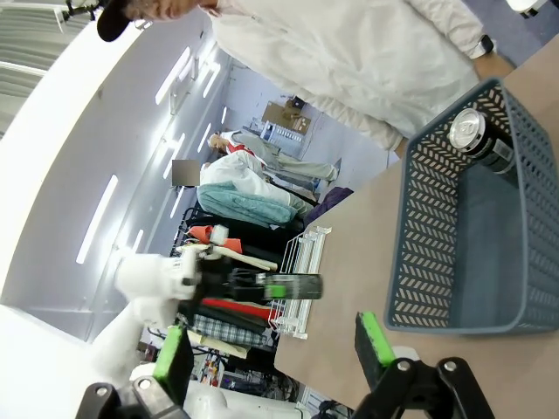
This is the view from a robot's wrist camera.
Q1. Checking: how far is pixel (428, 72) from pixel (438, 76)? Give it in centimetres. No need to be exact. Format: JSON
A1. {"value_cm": 2}

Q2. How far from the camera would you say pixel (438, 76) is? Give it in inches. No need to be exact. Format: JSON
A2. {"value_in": 21}

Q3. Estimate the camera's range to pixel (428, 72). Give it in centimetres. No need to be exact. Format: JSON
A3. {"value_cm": 54}

